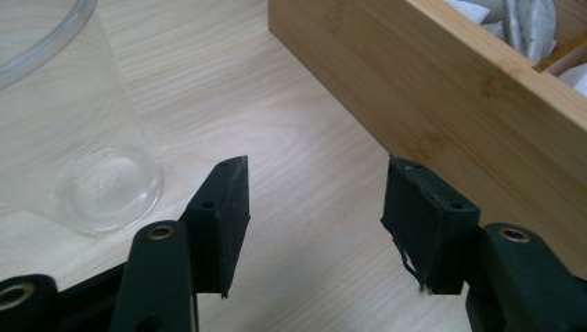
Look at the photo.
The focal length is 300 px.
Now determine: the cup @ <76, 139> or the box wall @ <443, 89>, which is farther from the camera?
the box wall
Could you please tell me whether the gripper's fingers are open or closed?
The gripper's fingers are open, with a gap between them.
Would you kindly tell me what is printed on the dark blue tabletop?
The tabletop is actually a pale wood-grain colour rather than dark blue, and no print is visible on it.
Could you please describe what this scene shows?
A pale wood-grain surface holds a clear, see-through cup on the left and a light wooden box with some whitish packets inside on the right. Two black gripper fingers reach in from the bottom of the view, with nothing held between them.
